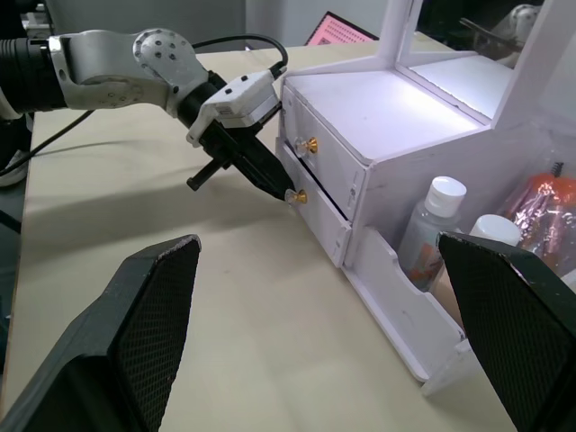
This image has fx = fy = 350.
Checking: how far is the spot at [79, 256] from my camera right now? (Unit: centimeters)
30.6 centimeters.
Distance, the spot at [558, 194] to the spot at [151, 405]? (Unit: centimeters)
32.6 centimeters.
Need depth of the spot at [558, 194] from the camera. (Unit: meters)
0.280 meters.
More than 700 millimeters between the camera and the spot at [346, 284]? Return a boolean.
False
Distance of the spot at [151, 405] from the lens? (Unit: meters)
0.067 meters.
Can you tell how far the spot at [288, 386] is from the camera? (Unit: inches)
9.3 inches.
